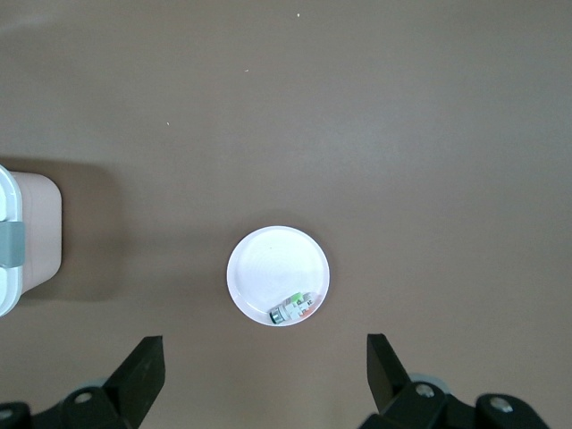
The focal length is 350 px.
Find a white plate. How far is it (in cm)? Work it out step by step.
Location: (264, 264)
Edge pixels: (226, 276), (329, 276)
Size in pixels = 329 - 226 = 103 px
True size: about 18.6 cm
Distance = focal length * true size / size in pixels = 350 * 18.6 / 103 = 63.2 cm
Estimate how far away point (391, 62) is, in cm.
59.8
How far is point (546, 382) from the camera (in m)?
0.652
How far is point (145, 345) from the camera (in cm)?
14.0
